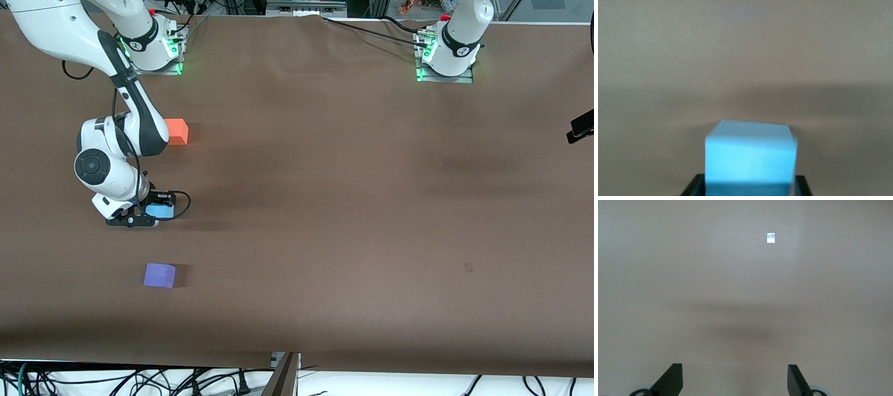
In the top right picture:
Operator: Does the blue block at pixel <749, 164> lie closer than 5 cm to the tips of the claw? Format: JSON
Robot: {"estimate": true}
